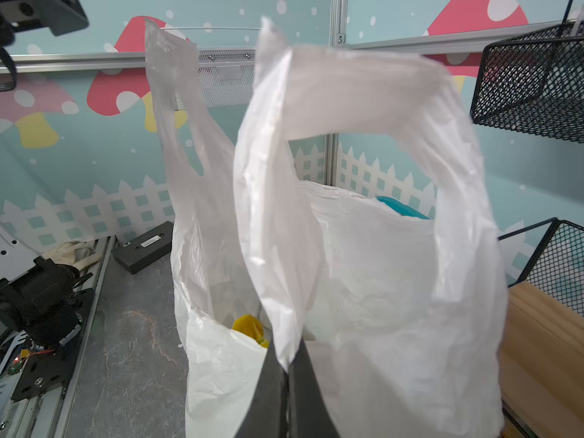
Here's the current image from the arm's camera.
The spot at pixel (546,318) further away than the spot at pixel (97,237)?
no
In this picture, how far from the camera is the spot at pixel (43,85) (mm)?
approximately 513 millimetres
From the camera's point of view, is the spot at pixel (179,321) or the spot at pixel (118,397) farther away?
the spot at pixel (118,397)
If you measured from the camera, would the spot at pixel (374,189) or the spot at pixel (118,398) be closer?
the spot at pixel (118,398)
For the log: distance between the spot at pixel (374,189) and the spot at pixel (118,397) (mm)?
approximately 724 millimetres
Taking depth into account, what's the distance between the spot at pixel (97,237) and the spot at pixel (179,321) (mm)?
approximately 697 millimetres
